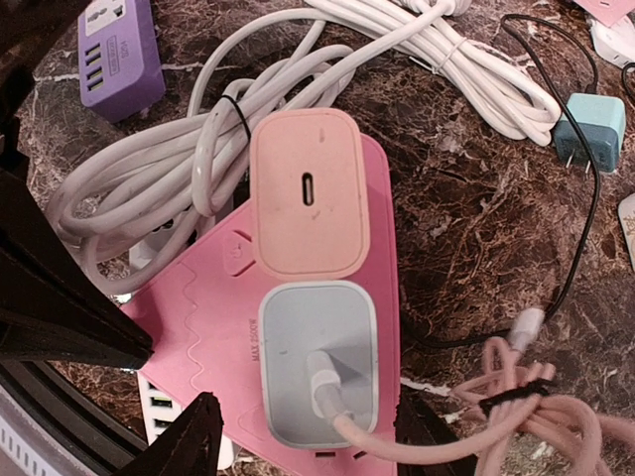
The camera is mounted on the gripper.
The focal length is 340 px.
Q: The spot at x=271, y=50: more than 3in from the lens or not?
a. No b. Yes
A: b. Yes
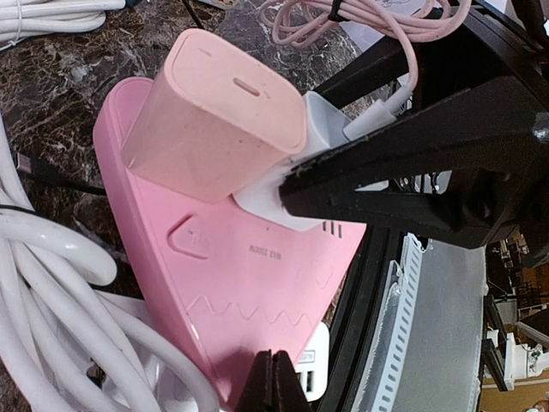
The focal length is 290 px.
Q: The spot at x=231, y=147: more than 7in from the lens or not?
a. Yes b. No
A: b. No
